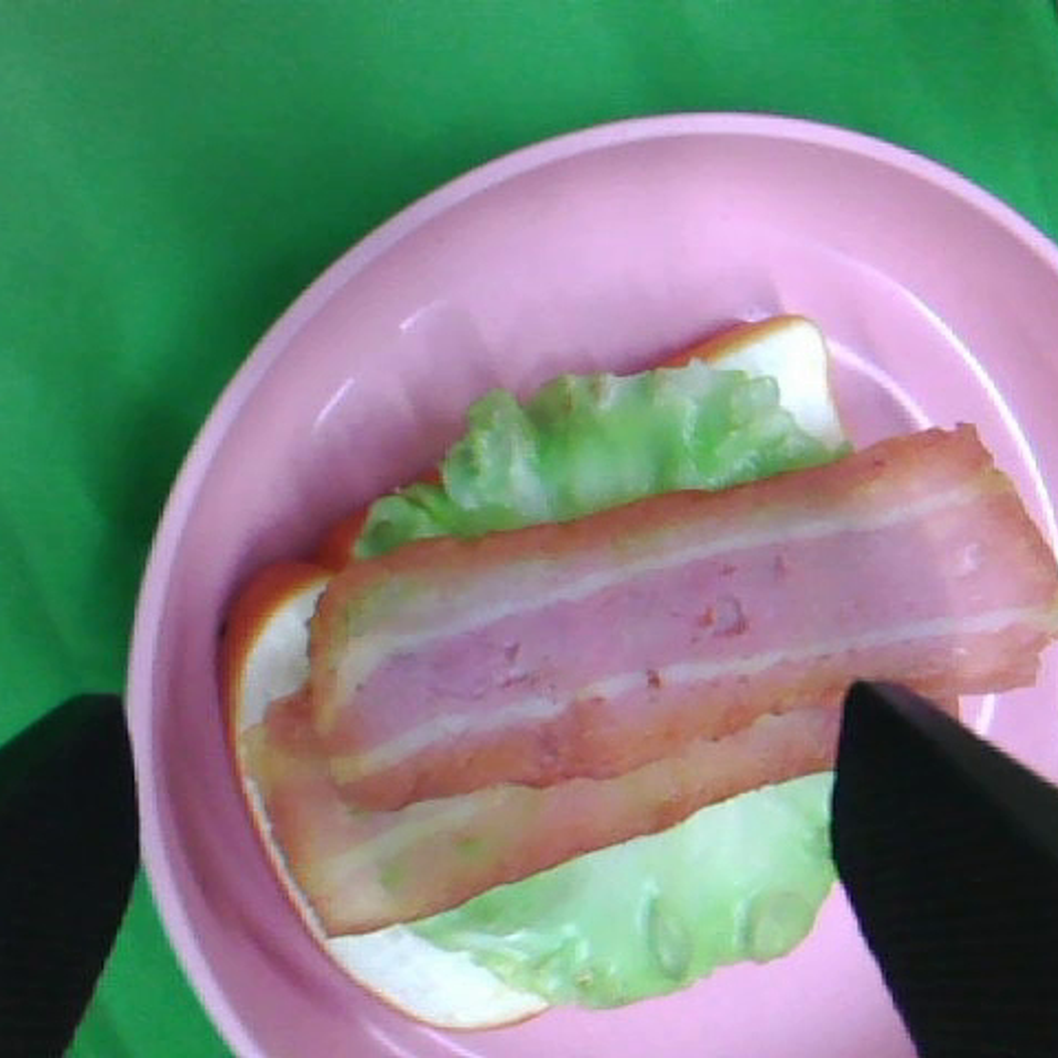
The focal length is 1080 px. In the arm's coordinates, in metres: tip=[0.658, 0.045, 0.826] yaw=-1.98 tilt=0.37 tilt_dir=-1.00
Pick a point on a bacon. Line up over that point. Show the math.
Bacon: pixel (538, 655)
Spot straight below the gripper: (398, 650)
Gap right in the image ≈ 0.025 m
Gap up in the image ≈ -0.001 m
Image right, in the arm's axes = (cos(yaw), sin(yaw)) = (cos(-1.98), sin(-1.98)) = (-0.398, -0.917)
Image up, in the arm's axes = (-sin(yaw), cos(yaw)) = (0.917, -0.398)
Move = gap right × image right + gap up × image up = 0.025 × (-0.398, -0.917) + (-0.001) × (0.917, -0.398) = (-0.011, -0.023) m
New position = tip + move = (0.658, 0.045) + (-0.011, -0.023) = (0.647, 0.022) m
Length of the move = √((-0.011)² + (-0.023)²) = 0.025 m
Lined up already (within 0.02 m)? 0.025 ≥ 0.02, so no
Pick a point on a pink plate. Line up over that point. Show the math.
Pink plate: pixel (598, 247)
Spot straight below the gripper: (398, 650)
Gap right in the image ≈ 0.041 m
Gap up in the image ≈ 0.071 m
Image right, in the arm's axes = (cos(yaw), sin(yaw)) = (cos(-1.98), sin(-1.98)) = (-0.398, -0.917)
Image up, in the arm's axes = (-sin(yaw), cos(yaw)) = (0.917, -0.398)
Move = gap right × image right + gap up × image up = 0.041 × (-0.398, -0.917) + 0.071 × (0.917, -0.398) = (0.049, -0.066) m
New position = tip + move = (0.658, 0.045) + (0.049, -0.066) = (0.707, -0.021) m
Length of the move = √(0.049² + (-0.066)²) = 0.082 m
Lined up already (within 0.02 m)? 0.082 ≥ 0.02, so no
